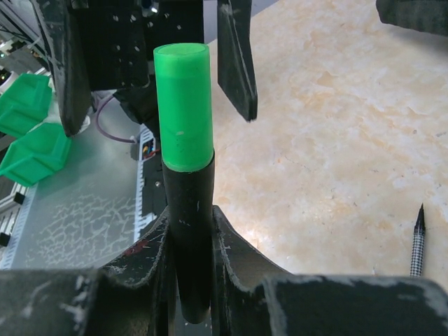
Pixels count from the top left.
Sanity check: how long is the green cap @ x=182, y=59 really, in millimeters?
34
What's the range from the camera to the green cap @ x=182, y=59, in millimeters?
72
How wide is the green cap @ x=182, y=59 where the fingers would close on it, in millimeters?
14
